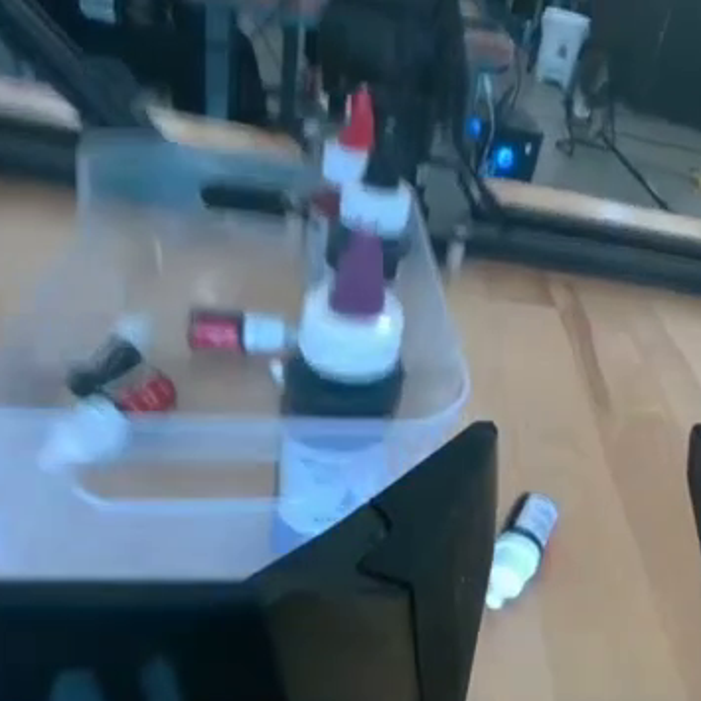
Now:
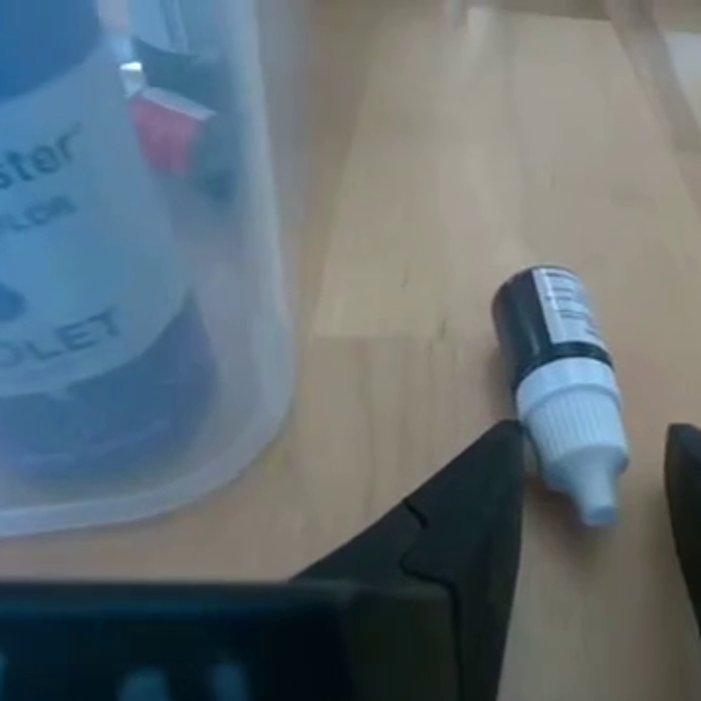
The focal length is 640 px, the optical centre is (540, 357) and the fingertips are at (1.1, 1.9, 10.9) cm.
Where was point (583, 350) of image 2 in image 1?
[529, 535]
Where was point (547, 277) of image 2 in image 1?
[536, 498]
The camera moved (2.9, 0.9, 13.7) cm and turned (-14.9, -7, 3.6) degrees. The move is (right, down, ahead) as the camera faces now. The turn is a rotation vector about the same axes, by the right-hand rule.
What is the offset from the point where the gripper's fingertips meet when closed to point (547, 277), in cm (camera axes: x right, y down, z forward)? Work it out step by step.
Match in image 1: (536, 498)
Lens distortion: small
Corrected for the turn = (536, 498) rotated by (14.9, 7, -3.6) degrees = (618, 327)
Parallax in x = 618 - 547 = 71 px
Pixels from centre = 618 - 540 = 78 px
Depth = (focal length * move right - pixels from centre * move ahead) / parallax = (640 * 2.9 - 78 * 13.7) / 71 = (1856 - 1068.6) / 71 = 787.4 / 71 = 11.1 cm
Right of the camera = (x - centre x) * depth / focal length = (547 - 540) * 11.1 / 640 = 0.1 cm
Down from the camera = (y - centre y) * depth / focal length = (277 - 357) * 11.1 / 640 = -1.4 cm
From the fingertips = (right, down, depth) - fingertips = (0.1, -1.4, 11.1) - (1.1, 1.9, 10.9) = (-1.0, -3.3, 0.2) cm
Would closing now pinch that exact spot? no
